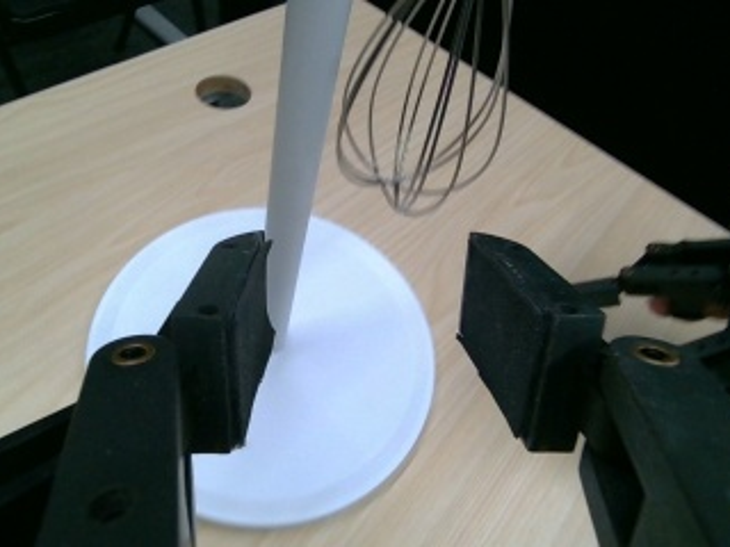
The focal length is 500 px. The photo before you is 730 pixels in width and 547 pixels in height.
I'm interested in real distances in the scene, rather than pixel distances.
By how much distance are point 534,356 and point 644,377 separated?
1.6cm

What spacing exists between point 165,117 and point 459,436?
1.104 ft

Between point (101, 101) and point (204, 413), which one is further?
point (101, 101)

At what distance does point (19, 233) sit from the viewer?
1.023 feet

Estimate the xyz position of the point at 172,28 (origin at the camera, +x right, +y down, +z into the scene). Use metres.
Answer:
(-0.579, -0.738, 1.439)

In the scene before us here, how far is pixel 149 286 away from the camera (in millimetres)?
300

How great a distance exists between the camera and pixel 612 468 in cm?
7.4

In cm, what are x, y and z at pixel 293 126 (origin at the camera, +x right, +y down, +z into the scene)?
(-2.5, -5.1, 17.1)

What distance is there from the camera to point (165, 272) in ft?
1.01

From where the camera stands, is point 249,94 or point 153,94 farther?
point 249,94

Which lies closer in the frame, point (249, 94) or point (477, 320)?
point (477, 320)

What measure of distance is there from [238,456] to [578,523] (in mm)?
199

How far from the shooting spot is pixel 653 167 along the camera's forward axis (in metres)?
0.68

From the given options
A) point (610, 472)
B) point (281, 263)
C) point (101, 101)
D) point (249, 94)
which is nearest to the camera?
point (610, 472)

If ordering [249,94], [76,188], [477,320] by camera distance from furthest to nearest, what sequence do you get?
[249,94] > [76,188] > [477,320]

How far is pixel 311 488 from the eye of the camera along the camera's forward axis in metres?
0.26

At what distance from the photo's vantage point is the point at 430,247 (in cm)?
38.7

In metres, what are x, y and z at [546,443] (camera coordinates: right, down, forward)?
(0.030, 0.028, 0.084)

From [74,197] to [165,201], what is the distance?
0.206ft

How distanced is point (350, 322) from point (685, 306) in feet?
0.66

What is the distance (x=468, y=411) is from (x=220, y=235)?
0.657 feet

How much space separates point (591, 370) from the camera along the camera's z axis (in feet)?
0.26

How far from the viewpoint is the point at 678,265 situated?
11.82 inches
